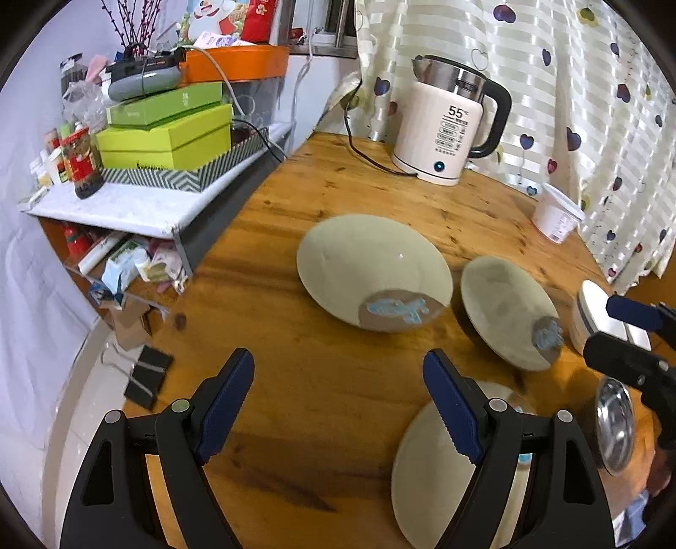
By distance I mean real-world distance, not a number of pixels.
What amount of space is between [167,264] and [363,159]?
47.4 centimetres

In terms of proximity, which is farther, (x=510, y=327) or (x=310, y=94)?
(x=310, y=94)

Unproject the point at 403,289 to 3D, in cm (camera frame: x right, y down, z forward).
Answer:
(6.2, 0.6, 23.4)

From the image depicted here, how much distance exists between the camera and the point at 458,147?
37.8cm

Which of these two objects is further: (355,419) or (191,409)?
(355,419)

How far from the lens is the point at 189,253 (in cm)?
34.9

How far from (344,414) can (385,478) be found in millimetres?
56

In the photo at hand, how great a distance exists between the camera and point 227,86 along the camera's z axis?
1.170 feet

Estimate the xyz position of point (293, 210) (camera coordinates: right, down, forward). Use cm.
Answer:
(-5.2, -9.1, 31.0)

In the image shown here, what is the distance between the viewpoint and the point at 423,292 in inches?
9.10

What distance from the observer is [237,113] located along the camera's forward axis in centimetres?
42.3

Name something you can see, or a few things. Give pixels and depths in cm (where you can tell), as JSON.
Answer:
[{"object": "round wooden table", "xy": [296, 422], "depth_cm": 15.7}, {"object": "white electric kettle", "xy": [444, 131], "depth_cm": 35.9}, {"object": "steel bowl", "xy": [615, 431]}]

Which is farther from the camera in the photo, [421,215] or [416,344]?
[421,215]

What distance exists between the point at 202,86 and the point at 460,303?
1.559 feet

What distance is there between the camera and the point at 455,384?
3.30 inches

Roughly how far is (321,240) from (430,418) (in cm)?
18.6

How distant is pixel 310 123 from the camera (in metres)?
0.58

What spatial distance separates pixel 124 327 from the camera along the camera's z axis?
2.240ft
